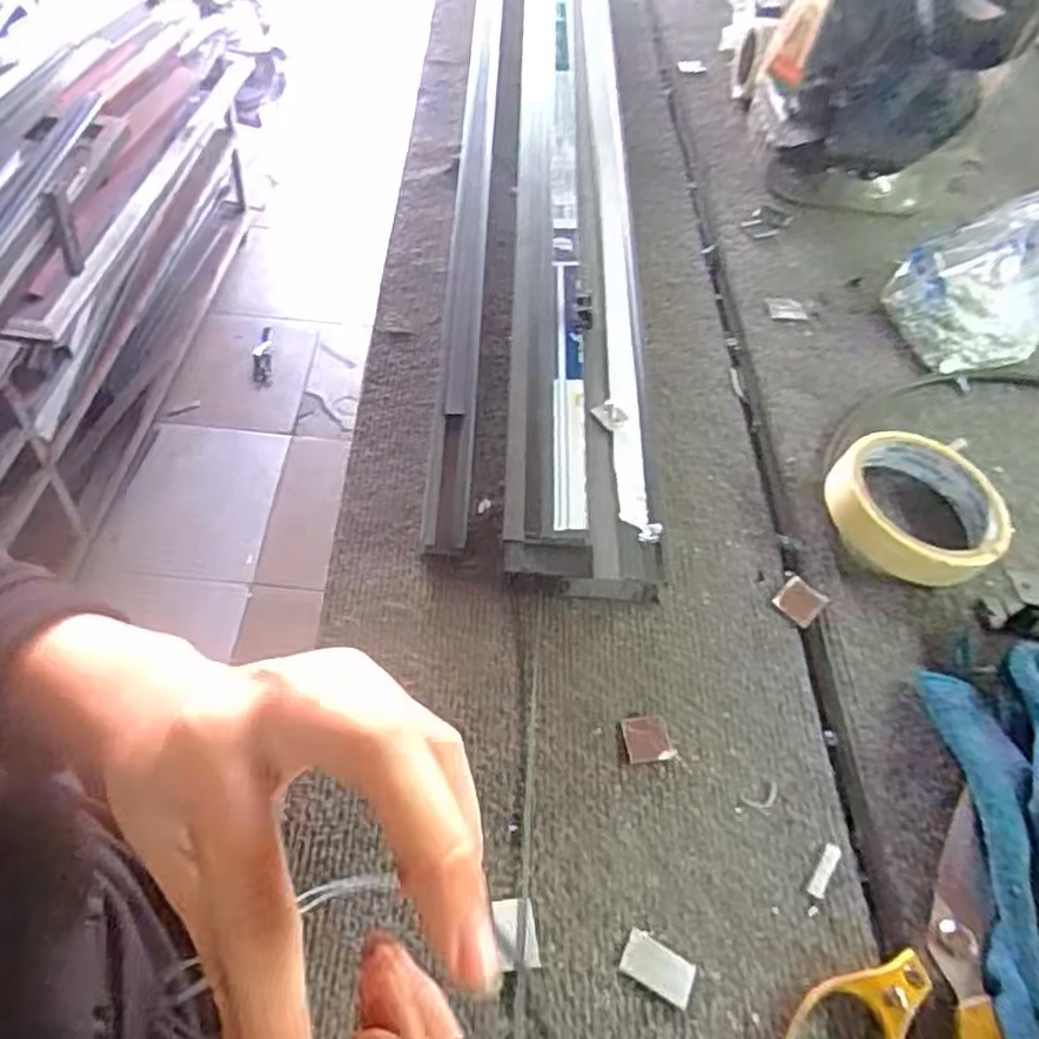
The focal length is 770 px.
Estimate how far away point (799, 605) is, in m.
0.418
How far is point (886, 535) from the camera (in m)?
0.430
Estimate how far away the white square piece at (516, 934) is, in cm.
31.9
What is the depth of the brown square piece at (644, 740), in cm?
37.2
